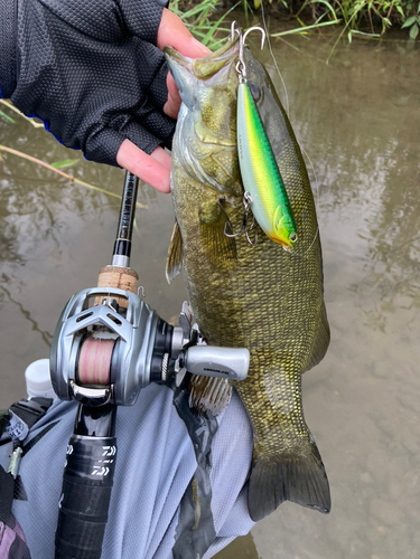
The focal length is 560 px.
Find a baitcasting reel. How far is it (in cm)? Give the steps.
Location: (129, 350)
Opposite edges: (53, 346), (248, 354)
Apparent span = √((248 − 53)² + (354 − 346)²) = 195 px
Real span ≈ 10.2 cm
Depth = focal length × real span / apparent span = 560 × 10.2 / 195 = 29.3 cm
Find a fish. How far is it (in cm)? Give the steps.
Location: (249, 273)
Opposite edges: (208, 55), (292, 501)
Apparent span = √((292 − 208)² + (501 − 55)²) = 454 px
Real span ≈ 29.5 cm
Depth = focal length × real span / apparent span = 560 × 29.5 / 454 = 36.4 cm
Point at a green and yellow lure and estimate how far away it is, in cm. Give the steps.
Location: (261, 170)
Opposite edges: (241, 60), (286, 248)
Apparent span = √((286 − 241)² + (248 − 60)²) = 193 px
Real span ≈ 10.4 cm
Depth = focal length × real span / apparent span = 560 × 10.4 / 193 = 30.2 cm
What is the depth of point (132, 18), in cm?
35.3
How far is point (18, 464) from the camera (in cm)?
31.9
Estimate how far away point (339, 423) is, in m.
0.461
